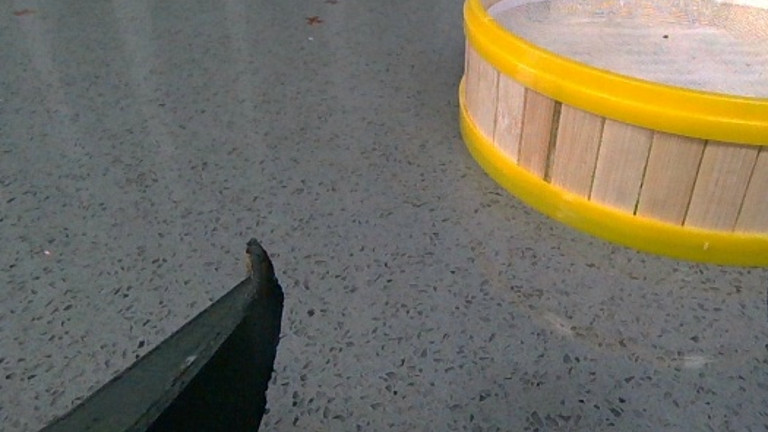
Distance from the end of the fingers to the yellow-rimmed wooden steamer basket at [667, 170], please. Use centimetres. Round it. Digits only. 13
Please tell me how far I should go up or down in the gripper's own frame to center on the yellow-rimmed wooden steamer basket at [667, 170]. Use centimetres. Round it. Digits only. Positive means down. 4
